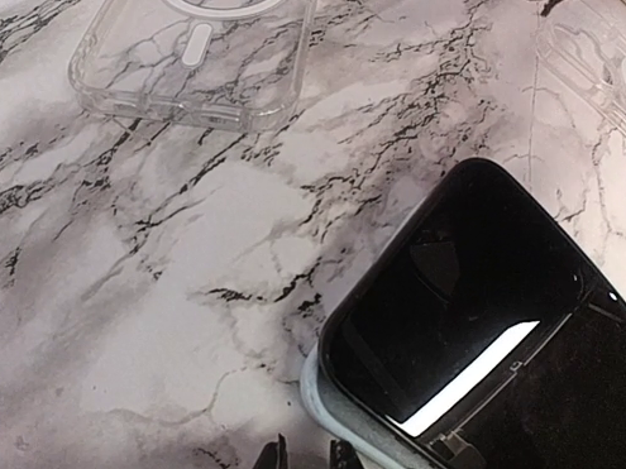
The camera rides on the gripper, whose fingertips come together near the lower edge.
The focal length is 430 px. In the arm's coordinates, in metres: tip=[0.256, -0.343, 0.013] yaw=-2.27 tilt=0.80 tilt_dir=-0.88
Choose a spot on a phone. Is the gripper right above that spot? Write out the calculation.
Phone: pixel (483, 340)
Going straight down, the gripper lands at: (305, 457)
Offset right in the image: about 0.041 m
Offset up in the image: about 0.026 m
Image right, in the arm's axes = (cos(yaw), sin(yaw)) = (cos(-2.27), sin(-2.27)) = (-0.644, -0.765)
Image up, in the arm's axes = (-sin(yaw), cos(yaw)) = (0.765, -0.644)
Move = offset right * image right + offset up * image up = 0.041 * (-0.644, -0.765) + 0.026 * (0.765, -0.644) = (-0.007, -0.048) m
Target = tip + move = (0.256, -0.343) + (-0.007, -0.048) = (0.249, -0.391) m
Length of the move = sqrt((-0.007)^2 + (-0.048)^2) = 0.049 m
Lined up (within 0.02 m)? 0.049 >= 0.02, so no
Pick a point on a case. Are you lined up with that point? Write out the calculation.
Case: pixel (197, 39)
Going straight down, the gripper lands at: (305, 457)
Offset right in the image: about -0.036 m
Offset up in the image: about 0.130 m
Image right, in the arm's axes = (cos(yaw), sin(yaw)) = (cos(-2.27), sin(-2.27)) = (-0.644, -0.765)
Image up, in the arm's axes = (-sin(yaw), cos(yaw)) = (0.765, -0.644)
Move = offset right * image right + offset up * image up = -0.036 * (-0.644, -0.765) + 0.130 * (0.765, -0.644) = (0.123, -0.056) m
Target = tip + move = (0.256, -0.343) + (0.123, -0.056) = (0.379, -0.399) m
Length of the move = sqrt(0.123^2 + (-0.056)^2) = 0.135 m
Lined up (within 0.02 m)? 0.135 >= 0.02, so no
